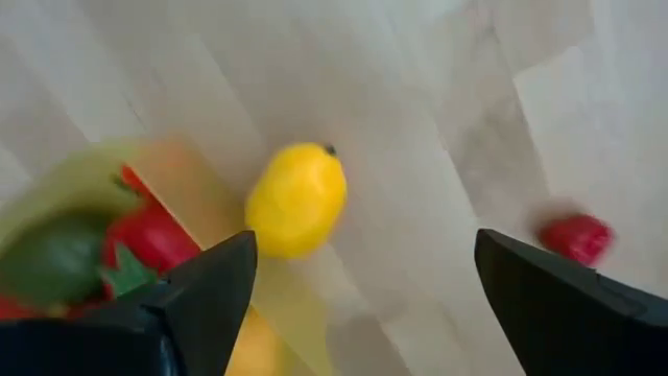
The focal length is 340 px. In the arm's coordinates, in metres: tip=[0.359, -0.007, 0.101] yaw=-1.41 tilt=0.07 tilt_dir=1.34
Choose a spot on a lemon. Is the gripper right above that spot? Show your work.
Lemon: pixel (295, 201)
Where the gripper would land: (361, 161)
Error right in the picture ~ -0.034 m
Error up in the picture ~ -0.008 m
Picture right, in the arm's axes = (cos(yaw), sin(yaw)) = (cos(-1.41), sin(-1.41)) = (0.160, -0.987)
Picture up, in the arm's axes = (-sin(yaw), cos(yaw)) = (0.987, 0.160)
Move = error right * picture right + error up * picture up = -0.034 * (0.160, -0.987) + (-0.008) * (0.987, 0.160) = (-0.013, 0.032) m
Goal = tip + move = (0.359, -0.007) + (-0.013, 0.032) = (0.346, 0.025) m
Length of the move = sqrt((-0.013)**2 + 0.032**2) = 0.035 m
Lined up (within 0.02 m)? 0.035 >= 0.02, so no
